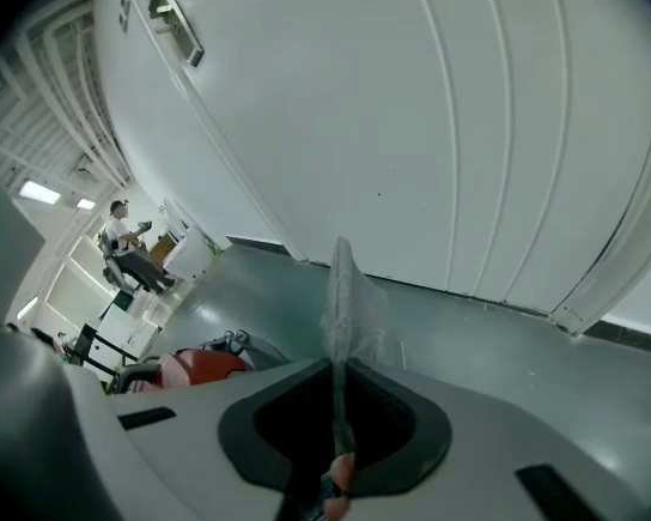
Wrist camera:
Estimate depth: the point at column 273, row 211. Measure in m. roughly 0.664 meters
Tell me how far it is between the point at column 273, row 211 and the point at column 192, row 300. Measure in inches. roughly 45.1 inches
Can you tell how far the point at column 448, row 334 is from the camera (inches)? roughly 15.7 inches
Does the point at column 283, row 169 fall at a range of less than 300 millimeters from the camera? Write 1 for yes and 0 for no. 0
